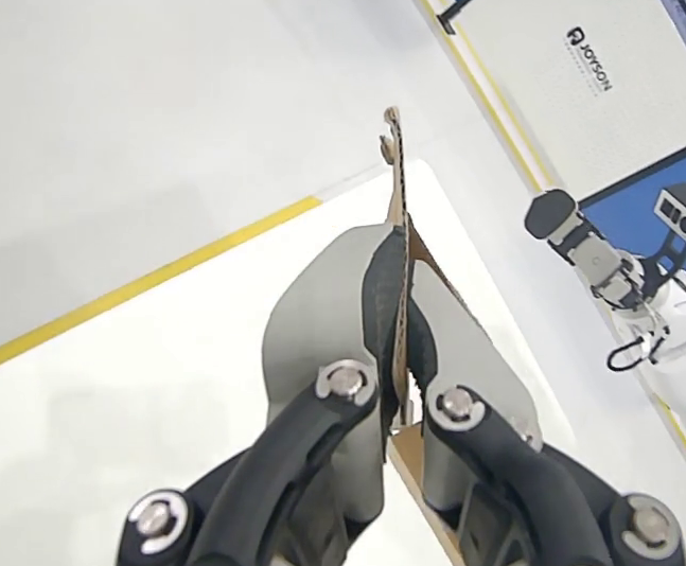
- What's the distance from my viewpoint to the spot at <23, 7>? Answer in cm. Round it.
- 116 centimeters.
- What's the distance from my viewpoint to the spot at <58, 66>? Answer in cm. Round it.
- 117 centimeters.
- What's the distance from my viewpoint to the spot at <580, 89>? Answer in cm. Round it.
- 282 centimeters.
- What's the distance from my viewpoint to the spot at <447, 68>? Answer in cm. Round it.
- 282 centimeters.
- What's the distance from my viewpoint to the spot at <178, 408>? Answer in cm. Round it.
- 41 centimeters.
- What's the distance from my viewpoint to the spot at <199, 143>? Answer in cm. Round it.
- 137 centimeters.
